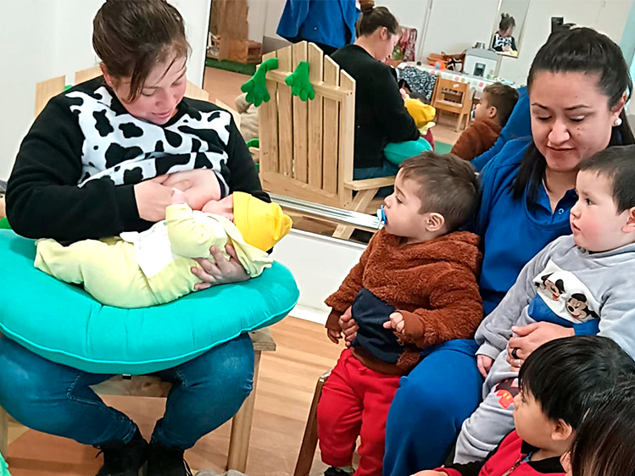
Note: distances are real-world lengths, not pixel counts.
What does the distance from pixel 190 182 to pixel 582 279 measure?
859mm

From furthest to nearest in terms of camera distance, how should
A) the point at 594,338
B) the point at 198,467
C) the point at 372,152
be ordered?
the point at 372,152 > the point at 198,467 > the point at 594,338

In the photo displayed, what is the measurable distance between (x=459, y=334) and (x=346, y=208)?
3.65ft

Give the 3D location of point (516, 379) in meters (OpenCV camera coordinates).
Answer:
(0.38, 0.27, 1.27)

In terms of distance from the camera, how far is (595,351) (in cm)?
101

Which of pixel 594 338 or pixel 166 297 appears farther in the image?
pixel 166 297

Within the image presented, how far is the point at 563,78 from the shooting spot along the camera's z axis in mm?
1287

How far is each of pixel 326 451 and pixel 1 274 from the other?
0.82m

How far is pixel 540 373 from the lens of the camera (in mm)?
1025

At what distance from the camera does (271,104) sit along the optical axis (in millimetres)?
2439

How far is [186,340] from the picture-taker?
134 centimetres

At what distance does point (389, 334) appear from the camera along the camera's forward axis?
149 centimetres

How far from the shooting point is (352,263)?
251cm

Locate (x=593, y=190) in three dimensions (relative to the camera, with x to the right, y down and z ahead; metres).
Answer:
(0.52, -0.09, 1.23)

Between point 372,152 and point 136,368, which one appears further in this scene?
point 372,152

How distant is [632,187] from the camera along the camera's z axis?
1.21 meters

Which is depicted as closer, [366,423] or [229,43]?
[366,423]

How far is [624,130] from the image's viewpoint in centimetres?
139

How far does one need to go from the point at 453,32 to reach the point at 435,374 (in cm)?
134

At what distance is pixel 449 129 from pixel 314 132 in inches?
19.1

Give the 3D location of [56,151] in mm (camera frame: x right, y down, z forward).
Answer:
(-554, -185, 1414)

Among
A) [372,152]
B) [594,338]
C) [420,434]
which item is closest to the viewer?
[594,338]

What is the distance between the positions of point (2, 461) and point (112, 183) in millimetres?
603
